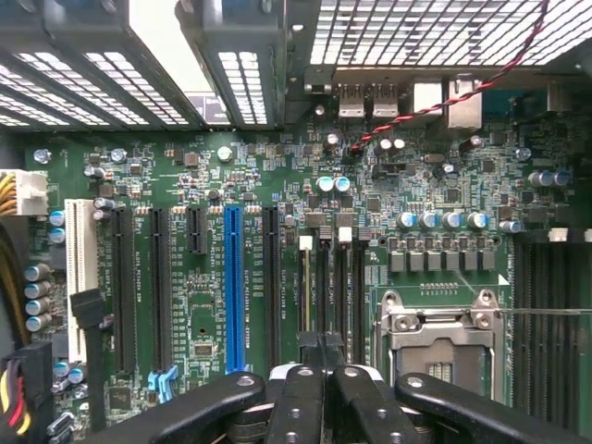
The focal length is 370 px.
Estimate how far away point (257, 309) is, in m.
0.206
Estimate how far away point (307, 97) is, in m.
0.194
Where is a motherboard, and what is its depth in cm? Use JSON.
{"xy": [225, 244], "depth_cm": 19.6}
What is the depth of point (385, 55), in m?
0.158
